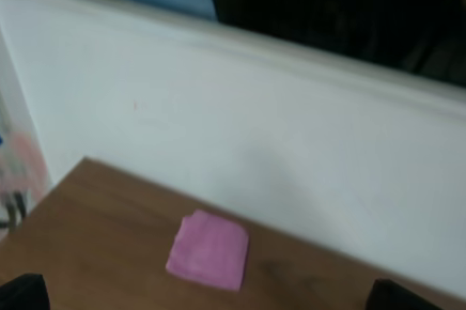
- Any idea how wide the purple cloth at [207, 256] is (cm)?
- 14.7 centimetres
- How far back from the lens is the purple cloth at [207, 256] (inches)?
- 27.6 inches
